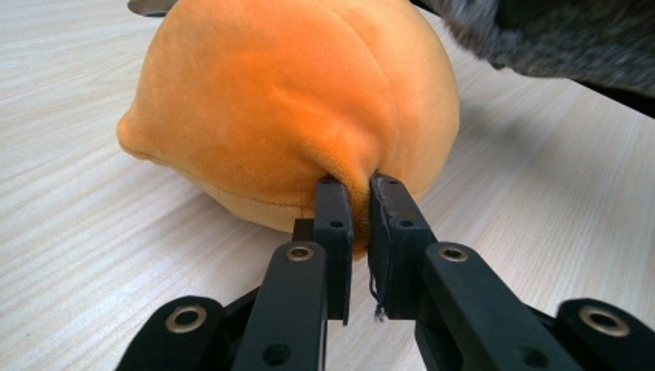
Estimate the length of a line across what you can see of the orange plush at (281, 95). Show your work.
Physical size ≈ 11.7 cm
Edge pixels: (147, 54), (449, 148)
Size in pixels = √((449 - 147)² + (148 - 54)²) = 316 px
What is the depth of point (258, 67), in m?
0.101
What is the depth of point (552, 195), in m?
0.217
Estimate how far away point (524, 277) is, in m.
0.173
